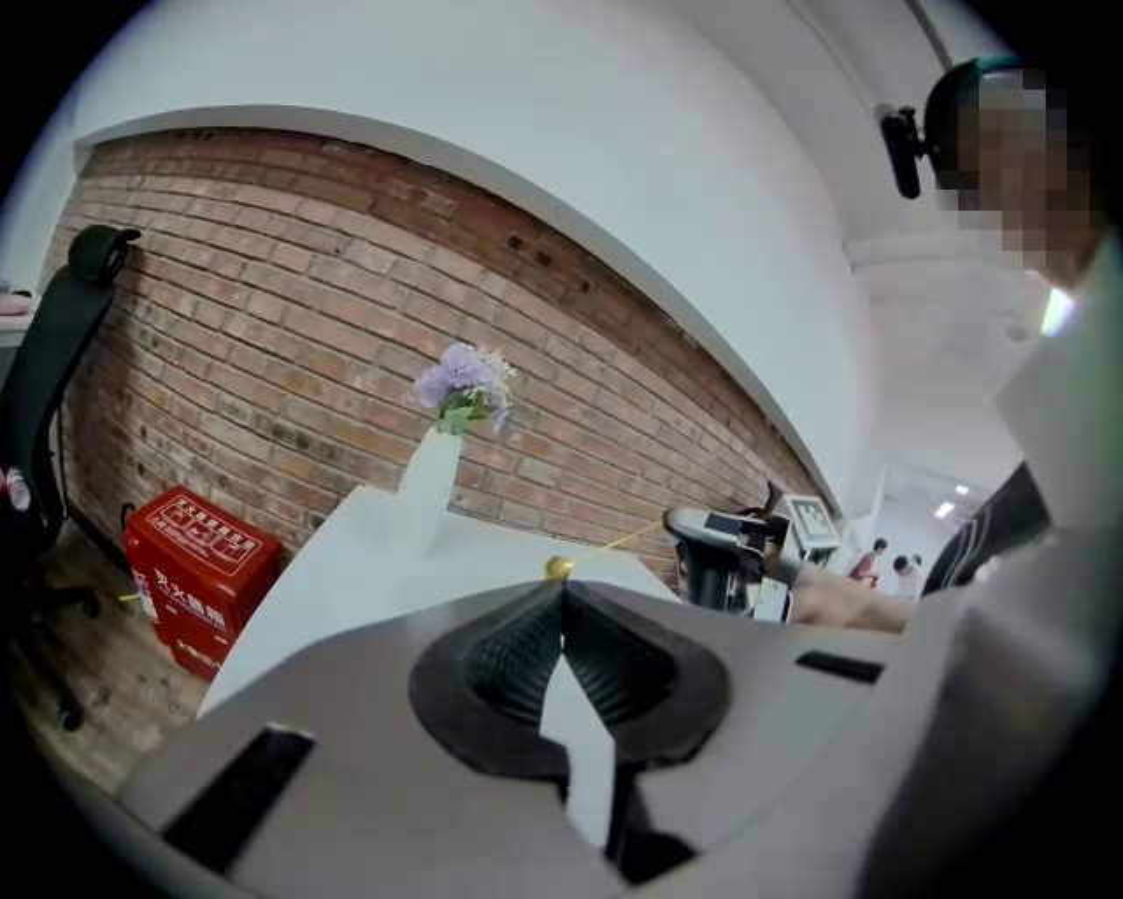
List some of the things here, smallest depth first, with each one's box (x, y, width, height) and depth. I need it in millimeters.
1. purple flower bouquet: [414, 342, 102, 93], 296 mm
2. white vase: [393, 427, 70, 131], 345 mm

